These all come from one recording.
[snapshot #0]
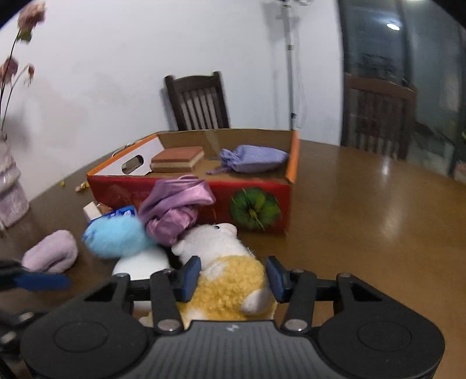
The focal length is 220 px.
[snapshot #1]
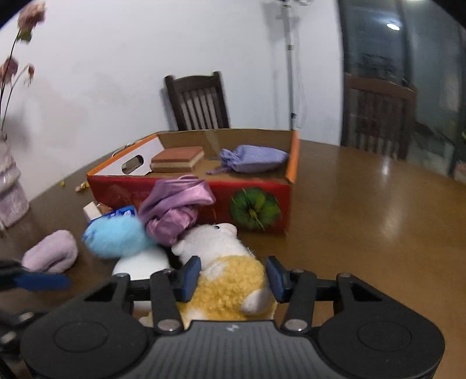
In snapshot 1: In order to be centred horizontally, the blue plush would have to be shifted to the right.
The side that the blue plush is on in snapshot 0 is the left.
